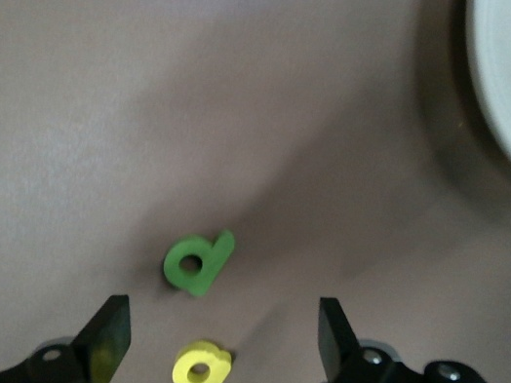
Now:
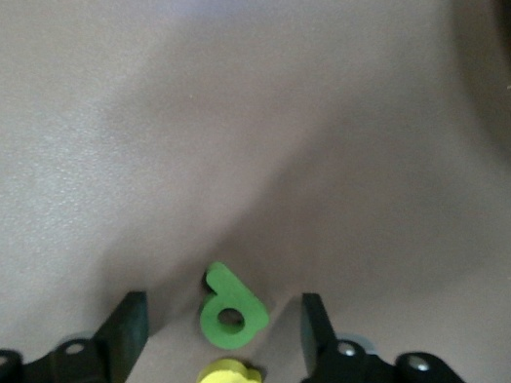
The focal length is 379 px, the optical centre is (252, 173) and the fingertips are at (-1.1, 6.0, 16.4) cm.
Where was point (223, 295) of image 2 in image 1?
[211, 277]
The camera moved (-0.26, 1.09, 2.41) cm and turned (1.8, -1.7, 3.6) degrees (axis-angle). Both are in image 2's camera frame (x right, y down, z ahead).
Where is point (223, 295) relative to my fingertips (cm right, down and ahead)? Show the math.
Match in image 1: (211, 277)
Lens distortion: small
With the camera's turn undone = (211, 277) rotated by (-1.8, 1.7, -3.6) degrees = (229, 292)
Disparity in x = 229 - 223 = 6 px, too small to triangulate
Depth ≈ 14.8 cm
Right of the camera = (x - centre x) * depth / focal length = (223 - 252) * 14.8 / 379 = -1.1 cm
Down from the camera = (y - centre y) * depth / focal length = (295 - 173) * 14.8 / 379 = 4.8 cm
Offset = (right, down, depth) - fingertips = (-1.1, 4.8, 14.8) - (-1.1, 6.0, 16.4) = (0.0, -1.2, -1.6) cm
Between the fingers? maybe
